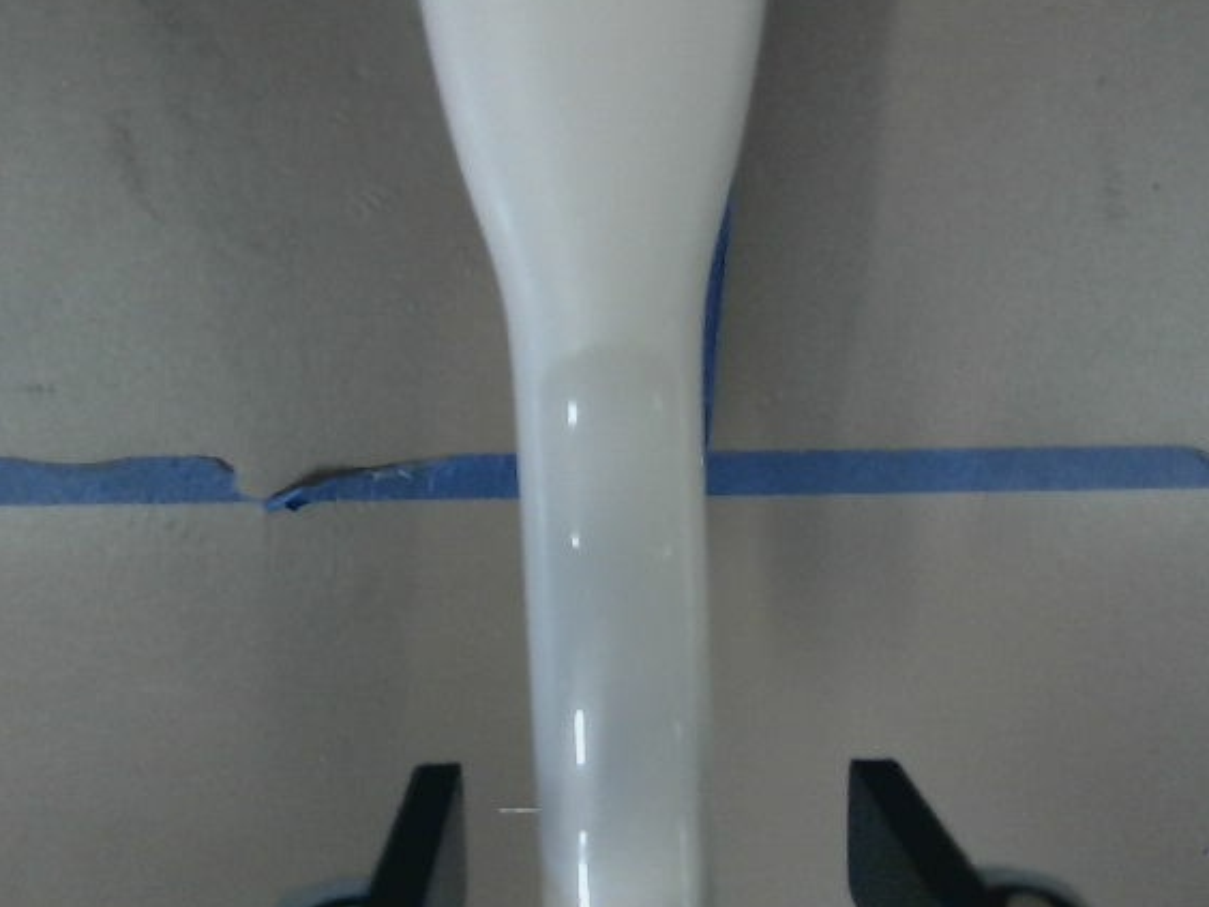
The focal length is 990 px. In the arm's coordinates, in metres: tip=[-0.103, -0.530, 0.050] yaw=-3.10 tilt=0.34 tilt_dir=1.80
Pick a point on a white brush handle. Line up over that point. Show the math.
White brush handle: pixel (592, 56)
Going straight down, the gripper lands at: (656, 818)
Error right in the image ~ -0.009 m
Error up in the image ~ 0.115 m
Image right, in the arm's axes = (cos(yaw), sin(yaw)) = (cos(-3.10), sin(-3.10)) = (-0.999, -0.042)
Image up, in the arm's axes = (-sin(yaw), cos(yaw)) = (0.042, -0.999)
Move = error right * image right + error up * image up = -0.009 * (-0.999, -0.042) + 0.115 * (0.042, -0.999) = (0.014, -0.115) m
Target = tip + move = (-0.103, -0.530) + (0.014, -0.115) = (-0.089, -0.645) m
Length of the move = sqrt(0.014**2 + (-0.115)**2) = 0.116 m
Lined up already (within 0.02 m)? 0.116 >= 0.02, so no
